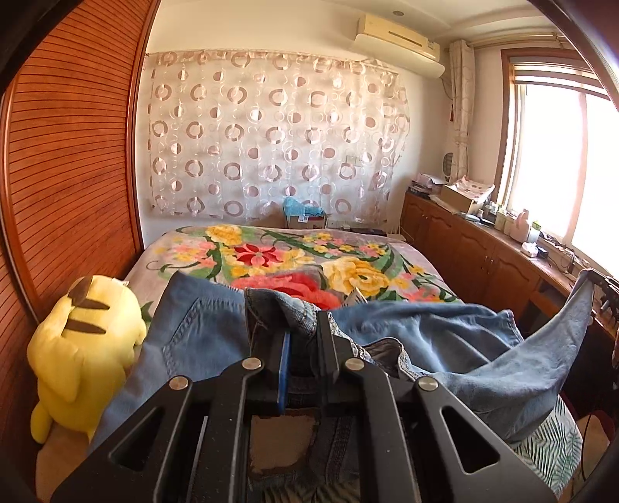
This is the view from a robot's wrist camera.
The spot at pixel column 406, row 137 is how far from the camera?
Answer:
About 1772 mm.
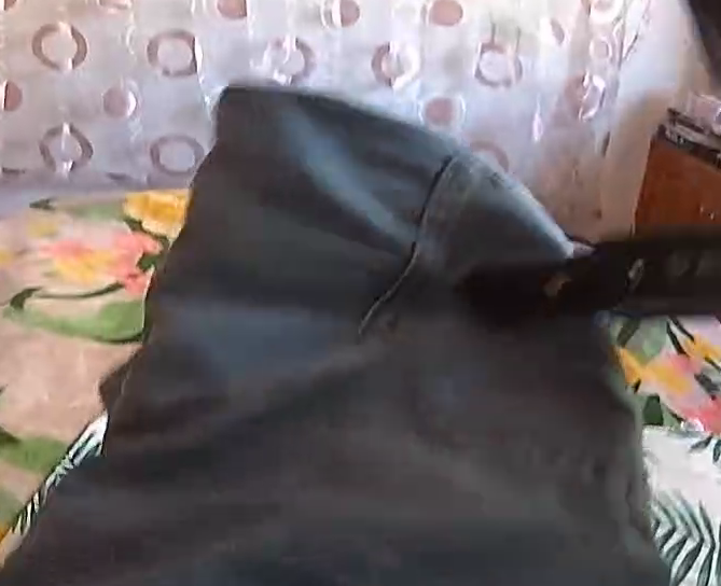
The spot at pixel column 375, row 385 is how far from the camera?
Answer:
About 188 mm.
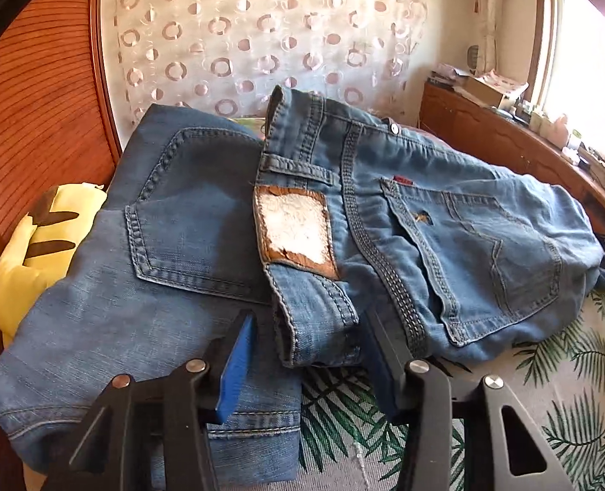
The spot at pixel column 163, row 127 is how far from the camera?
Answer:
About 173 mm.
